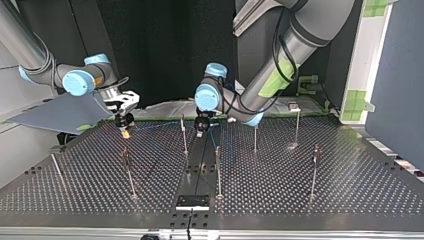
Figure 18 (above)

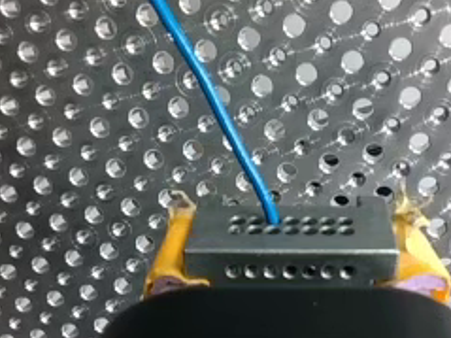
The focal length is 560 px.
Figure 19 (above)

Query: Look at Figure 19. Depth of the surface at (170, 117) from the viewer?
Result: 0.260 meters.
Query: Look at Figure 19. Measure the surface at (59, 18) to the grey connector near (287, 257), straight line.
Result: Best guess: 0.189 meters.
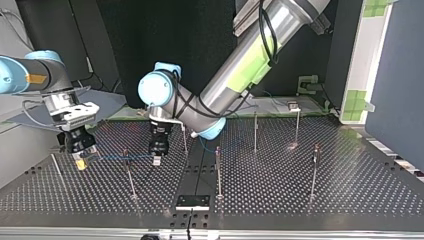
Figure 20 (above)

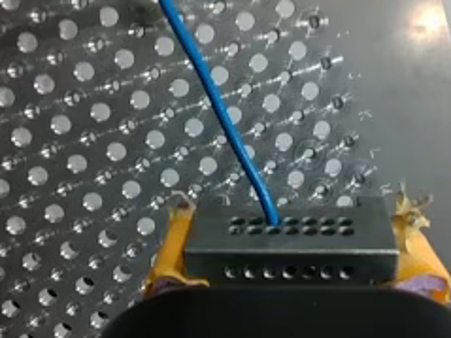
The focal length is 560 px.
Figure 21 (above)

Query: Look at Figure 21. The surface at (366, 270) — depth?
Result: The depth is 0.112 meters.
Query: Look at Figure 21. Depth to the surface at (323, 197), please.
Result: That's 0.281 meters.
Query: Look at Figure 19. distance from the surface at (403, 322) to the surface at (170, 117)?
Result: Somewhere around 0.194 meters.
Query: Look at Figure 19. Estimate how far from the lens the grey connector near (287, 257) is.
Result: It's 0.110 meters away.
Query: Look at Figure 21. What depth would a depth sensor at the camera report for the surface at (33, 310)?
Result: Approximately 0.299 meters.
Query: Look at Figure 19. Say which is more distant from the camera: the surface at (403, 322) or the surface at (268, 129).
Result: Probably the surface at (268, 129).
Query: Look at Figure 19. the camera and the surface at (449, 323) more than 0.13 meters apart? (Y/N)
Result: N
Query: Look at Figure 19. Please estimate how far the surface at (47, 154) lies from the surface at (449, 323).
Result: approx 0.235 meters
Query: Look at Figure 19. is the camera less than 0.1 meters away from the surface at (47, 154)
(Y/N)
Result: N
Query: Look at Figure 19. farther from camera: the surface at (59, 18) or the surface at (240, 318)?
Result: The surface at (59, 18) is the farther one.
